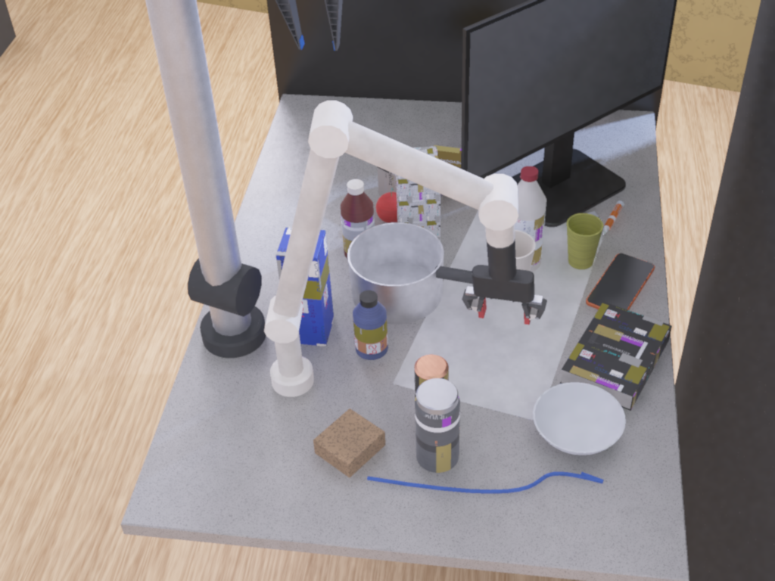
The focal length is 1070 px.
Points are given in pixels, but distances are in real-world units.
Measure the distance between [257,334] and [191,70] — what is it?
526 mm

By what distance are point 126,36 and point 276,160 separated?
2.56m

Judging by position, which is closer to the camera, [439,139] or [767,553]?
[767,553]

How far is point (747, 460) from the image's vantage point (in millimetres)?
1990

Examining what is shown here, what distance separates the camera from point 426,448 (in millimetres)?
1616

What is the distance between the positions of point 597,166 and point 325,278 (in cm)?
70.3

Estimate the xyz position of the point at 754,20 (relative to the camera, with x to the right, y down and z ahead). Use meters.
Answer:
(1.327, -0.974, 3.862)

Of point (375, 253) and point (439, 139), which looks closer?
point (375, 253)

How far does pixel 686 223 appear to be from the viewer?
3519 mm

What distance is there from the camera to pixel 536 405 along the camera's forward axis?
1.70m

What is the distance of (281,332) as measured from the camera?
167.9 cm

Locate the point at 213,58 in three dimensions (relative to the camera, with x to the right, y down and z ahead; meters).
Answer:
(-0.711, -0.950, 4.380)

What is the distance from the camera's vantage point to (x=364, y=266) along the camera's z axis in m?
1.98

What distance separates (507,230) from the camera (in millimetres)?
1494

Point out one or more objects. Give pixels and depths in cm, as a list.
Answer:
- bottle (356,213): 194.0 cm
- bowl (579,418): 171.9 cm

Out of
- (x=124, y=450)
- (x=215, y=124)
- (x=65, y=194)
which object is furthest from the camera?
(x=65, y=194)

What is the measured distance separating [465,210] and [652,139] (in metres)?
0.46

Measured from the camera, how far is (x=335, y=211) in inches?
83.95
